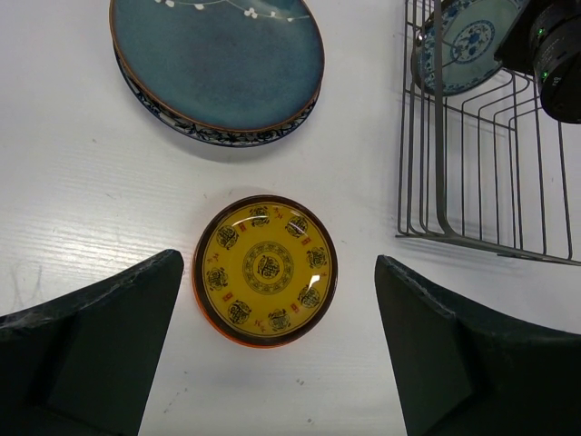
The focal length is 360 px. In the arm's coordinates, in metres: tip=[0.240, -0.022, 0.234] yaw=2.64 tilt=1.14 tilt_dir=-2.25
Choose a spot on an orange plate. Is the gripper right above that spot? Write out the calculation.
Orange plate: pixel (264, 270)
Spot straight below the gripper: (206, 284)
Offset right in the picture ≈ 0.058 m
Offset up in the picture ≈ 0.016 m
Picture right, in the arm's axes = (cos(yaw), sin(yaw)) = (cos(2.64), sin(2.64)) = (-0.877, 0.481)
Picture up, in the arm's axes = (-sin(yaw), cos(yaw)) = (-0.481, -0.877)
Move = offset right × picture right + offset up × picture up = 0.058 × (-0.877, 0.481) + 0.016 × (-0.481, -0.877) = (-0.059, 0.014) m
New position = tip + move = (0.240, -0.022) + (-0.059, 0.014) = (0.181, -0.008) m
Length of the move = √((-0.059)² + 0.014²) = 0.061 m
Lined up (within 0.02 m)? 0.061 ≥ 0.02, so no
